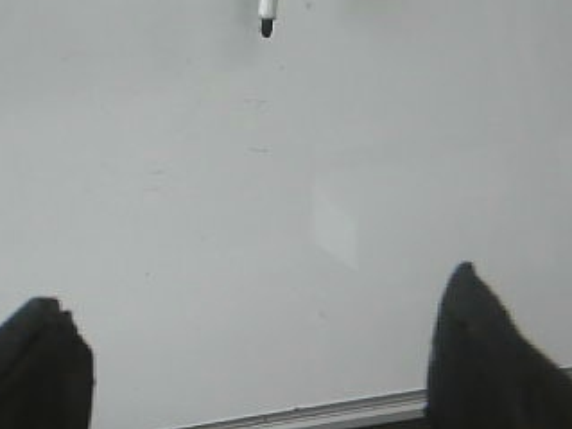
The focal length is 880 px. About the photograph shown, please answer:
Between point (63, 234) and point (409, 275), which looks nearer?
point (63, 234)

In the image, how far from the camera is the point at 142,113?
0.379 m

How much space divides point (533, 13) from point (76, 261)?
0.234 m

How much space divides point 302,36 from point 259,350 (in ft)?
0.554

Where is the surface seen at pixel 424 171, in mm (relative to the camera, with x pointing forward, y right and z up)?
(408, 64, 20)

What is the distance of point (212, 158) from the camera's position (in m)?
0.394

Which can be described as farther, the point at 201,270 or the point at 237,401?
the point at 237,401

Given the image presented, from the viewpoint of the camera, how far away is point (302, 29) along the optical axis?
367 mm

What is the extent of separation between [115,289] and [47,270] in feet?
0.110

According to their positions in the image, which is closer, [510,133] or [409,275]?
[510,133]

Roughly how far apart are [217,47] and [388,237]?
0.126 metres

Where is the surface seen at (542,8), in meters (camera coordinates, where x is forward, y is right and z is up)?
(0.372, 0.108, 0.087)

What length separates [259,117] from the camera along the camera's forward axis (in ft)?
1.266

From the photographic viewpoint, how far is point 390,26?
0.370 metres

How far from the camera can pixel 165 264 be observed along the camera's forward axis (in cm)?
42.1

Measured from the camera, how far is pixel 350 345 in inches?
18.00

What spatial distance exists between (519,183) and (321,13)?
0.419ft

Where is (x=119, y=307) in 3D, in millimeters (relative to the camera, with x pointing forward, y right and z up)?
(431, -82, -45)

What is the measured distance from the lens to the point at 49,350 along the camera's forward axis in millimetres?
104

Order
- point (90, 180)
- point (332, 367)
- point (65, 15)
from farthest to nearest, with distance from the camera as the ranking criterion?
1. point (332, 367)
2. point (90, 180)
3. point (65, 15)

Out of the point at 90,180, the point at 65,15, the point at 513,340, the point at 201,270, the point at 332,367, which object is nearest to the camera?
the point at 513,340

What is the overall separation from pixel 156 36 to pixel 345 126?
0.093m

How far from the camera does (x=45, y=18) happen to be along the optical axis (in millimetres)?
354
